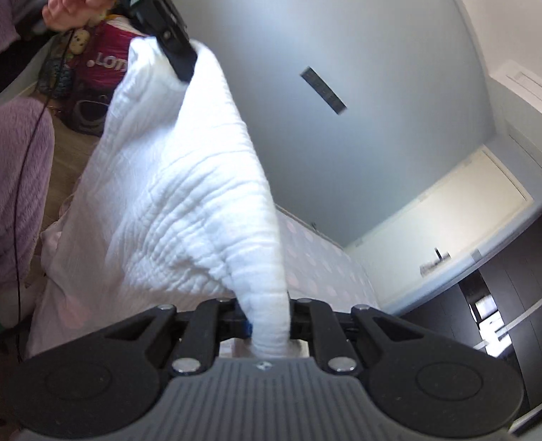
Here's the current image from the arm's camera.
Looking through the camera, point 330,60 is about 1.49 m away.
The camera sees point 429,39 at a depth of 1.33 m.
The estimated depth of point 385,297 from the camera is 2.33 m.
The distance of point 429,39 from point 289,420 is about 2.21 m.
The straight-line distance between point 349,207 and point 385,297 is 0.95 m.
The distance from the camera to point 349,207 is 2.40 m.
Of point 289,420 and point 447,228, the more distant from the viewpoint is point 447,228.
